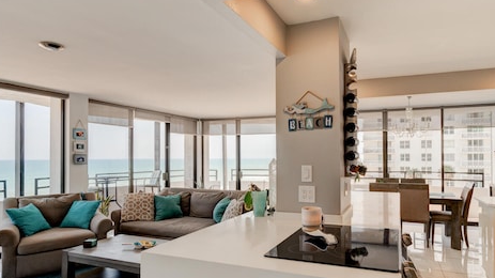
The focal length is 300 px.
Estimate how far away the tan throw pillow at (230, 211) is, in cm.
410.9
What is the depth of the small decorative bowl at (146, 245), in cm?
320.7
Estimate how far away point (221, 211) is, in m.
4.402
